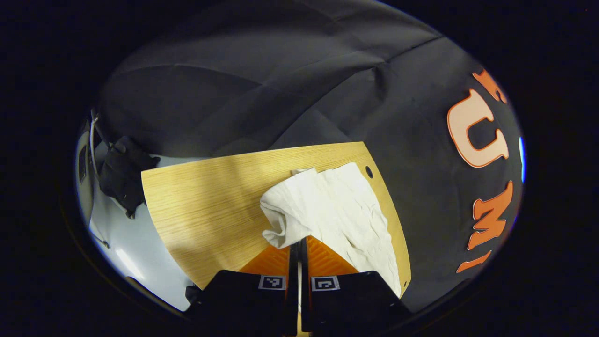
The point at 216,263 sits 132 mm from the camera.
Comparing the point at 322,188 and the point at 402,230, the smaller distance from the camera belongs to the point at 322,188.
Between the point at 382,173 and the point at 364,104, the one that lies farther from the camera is the point at 382,173.
